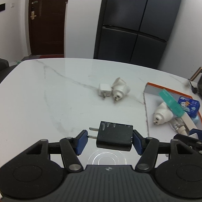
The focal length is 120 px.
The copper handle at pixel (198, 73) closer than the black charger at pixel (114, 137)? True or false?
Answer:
False.
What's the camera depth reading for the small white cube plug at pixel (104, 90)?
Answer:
Maybe 36.8 centimeters.
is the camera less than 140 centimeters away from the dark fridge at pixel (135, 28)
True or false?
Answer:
True.
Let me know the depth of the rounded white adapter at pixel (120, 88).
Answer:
I'd say 36.1 centimeters.
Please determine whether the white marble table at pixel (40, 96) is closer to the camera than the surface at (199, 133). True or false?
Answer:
False.
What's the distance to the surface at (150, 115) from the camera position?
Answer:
The depth is 34.7 centimeters.
